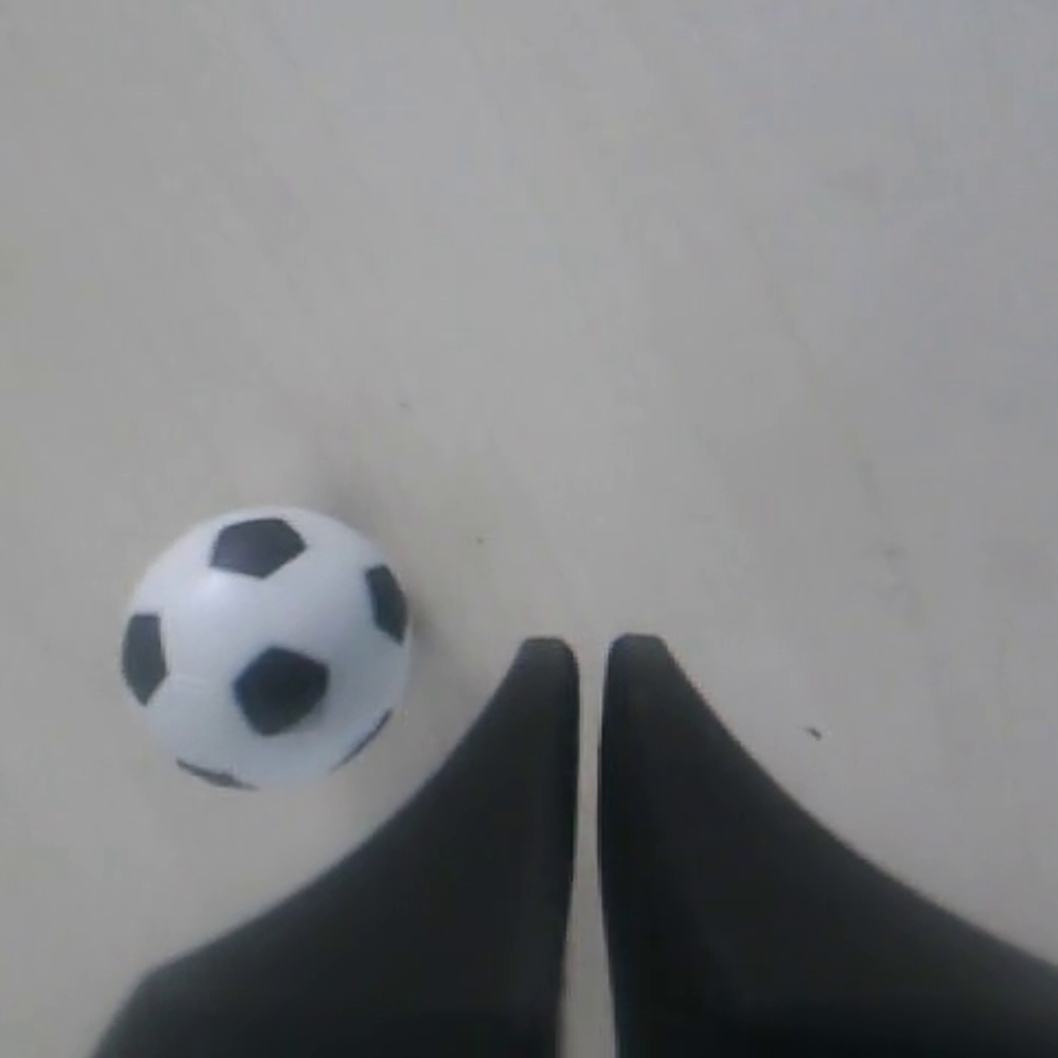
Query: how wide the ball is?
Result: About 32 mm.
